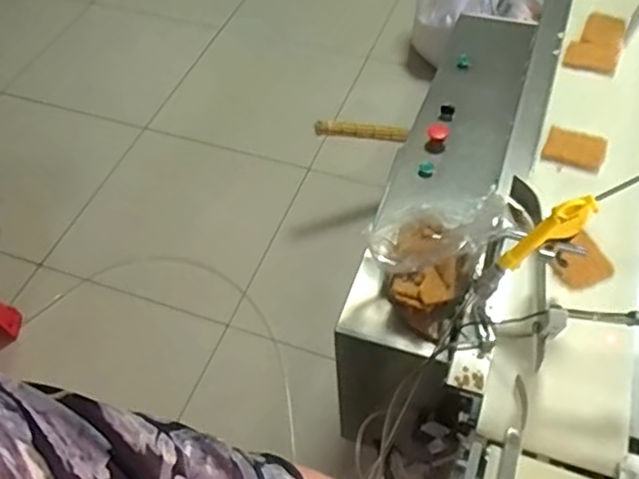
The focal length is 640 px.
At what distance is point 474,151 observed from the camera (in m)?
1.166

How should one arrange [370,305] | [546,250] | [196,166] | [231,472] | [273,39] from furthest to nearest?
[273,39]
[196,166]
[370,305]
[546,250]
[231,472]

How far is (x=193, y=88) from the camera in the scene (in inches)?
83.86

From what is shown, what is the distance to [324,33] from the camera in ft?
8.014

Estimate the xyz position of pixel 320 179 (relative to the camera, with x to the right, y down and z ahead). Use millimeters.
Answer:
(4, -178, 1889)

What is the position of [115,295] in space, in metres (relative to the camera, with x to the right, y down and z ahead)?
(-0.533, 0.146, 1.674)

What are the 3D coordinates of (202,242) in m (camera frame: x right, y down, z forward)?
(-0.381, 0.010, 2.088)

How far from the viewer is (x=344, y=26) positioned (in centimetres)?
245.8

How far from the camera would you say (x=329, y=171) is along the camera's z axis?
1886mm

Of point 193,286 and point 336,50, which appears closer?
point 193,286

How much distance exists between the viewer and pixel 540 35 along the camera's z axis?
46.59 inches

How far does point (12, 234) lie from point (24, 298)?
28.5 cm

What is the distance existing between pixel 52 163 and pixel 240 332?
83.7 cm

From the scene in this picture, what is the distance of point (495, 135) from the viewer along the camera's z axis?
119.7 centimetres

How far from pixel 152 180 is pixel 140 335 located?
0.554 meters

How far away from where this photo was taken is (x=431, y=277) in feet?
2.952

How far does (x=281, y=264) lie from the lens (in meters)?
1.730

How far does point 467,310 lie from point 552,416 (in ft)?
0.531

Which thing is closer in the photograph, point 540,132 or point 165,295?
point 540,132

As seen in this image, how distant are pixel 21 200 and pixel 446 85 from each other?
130.0 centimetres

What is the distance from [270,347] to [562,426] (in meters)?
0.921

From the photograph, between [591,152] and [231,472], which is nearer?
[231,472]

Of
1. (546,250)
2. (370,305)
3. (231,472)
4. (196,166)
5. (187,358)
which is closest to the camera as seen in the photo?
(231,472)
